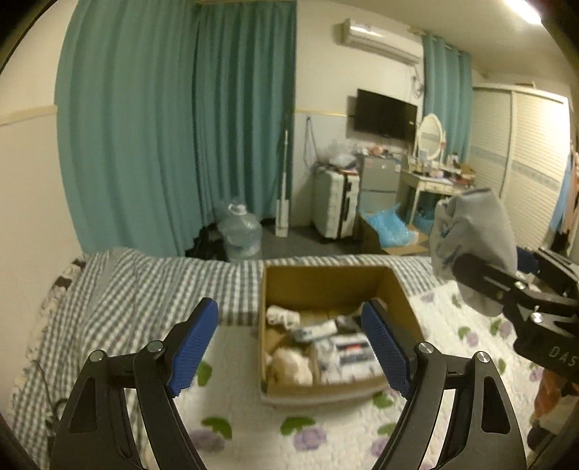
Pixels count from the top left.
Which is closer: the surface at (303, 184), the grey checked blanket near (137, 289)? the grey checked blanket near (137, 289)
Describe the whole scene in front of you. You are over a bed with floral and striped bedding, where an open box holds several mostly white and grey items, and a black gripper on the right is holding a crumpled pale item. Behind the bed are long blue-green curtains, a large clear water jug and a pale suitcase. Further back there is a wall-mounted screen, an air conditioner, a dressing table with a mirror and a white wardrobe.
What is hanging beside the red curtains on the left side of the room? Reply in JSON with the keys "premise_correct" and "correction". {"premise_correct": false, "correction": "The curtains on the left side of the room are blue-green, not red."}
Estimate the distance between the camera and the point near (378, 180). 1.75 m
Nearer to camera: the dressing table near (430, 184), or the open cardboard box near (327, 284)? the open cardboard box
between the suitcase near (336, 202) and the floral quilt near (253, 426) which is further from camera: the suitcase
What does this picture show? It shows a bedroom where black robotic grippers are working over an open box of assorted items on a bed, with one gripper holding a crumpled pale item.
